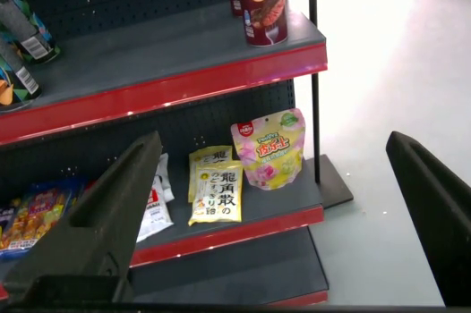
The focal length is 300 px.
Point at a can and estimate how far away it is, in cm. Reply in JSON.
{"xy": [263, 4], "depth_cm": 39.6}
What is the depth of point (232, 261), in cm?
107.7
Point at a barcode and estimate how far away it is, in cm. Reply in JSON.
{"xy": [30, 85], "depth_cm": 42.4}
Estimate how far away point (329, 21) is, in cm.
245.3
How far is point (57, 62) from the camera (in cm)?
54.3
